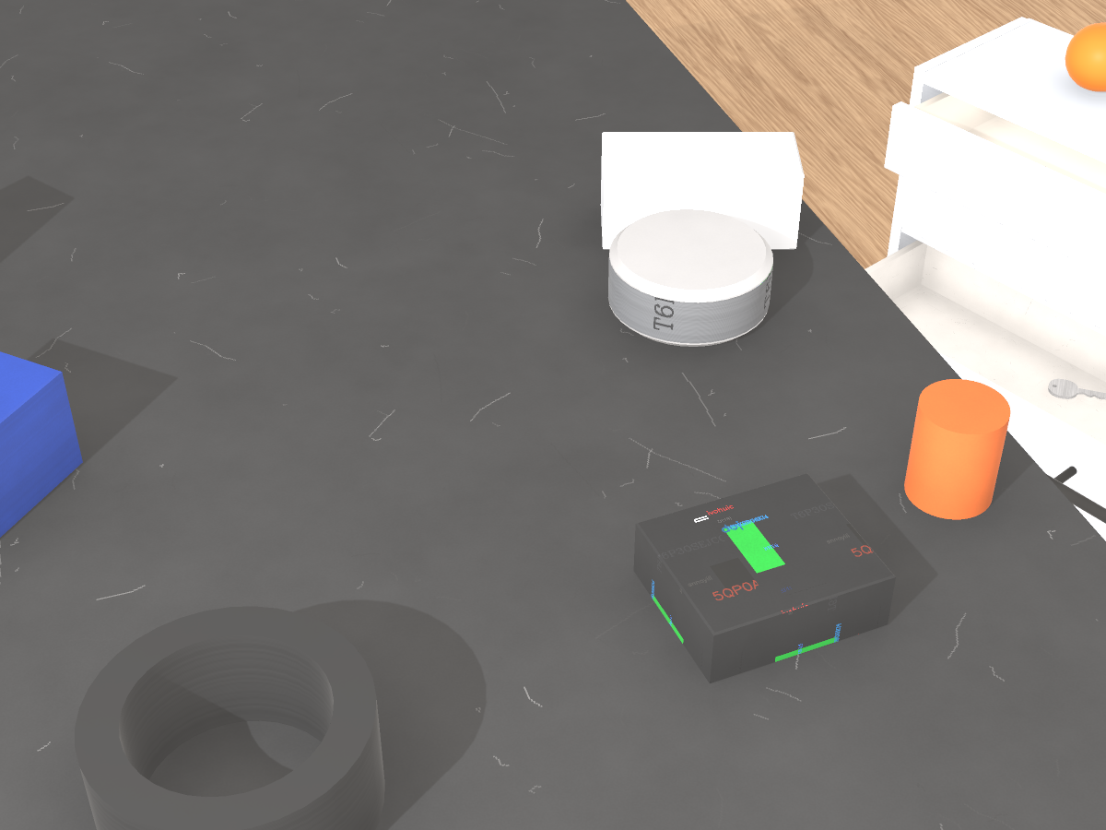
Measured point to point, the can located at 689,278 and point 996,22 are 200.7 centimeters apart.
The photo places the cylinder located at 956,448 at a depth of 72.1 centimeters.
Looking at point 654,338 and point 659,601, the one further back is point 654,338.
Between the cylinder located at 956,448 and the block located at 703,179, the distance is 24.1 centimeters.
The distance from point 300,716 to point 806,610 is 20.4 centimeters.
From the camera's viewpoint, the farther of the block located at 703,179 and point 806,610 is the block located at 703,179.
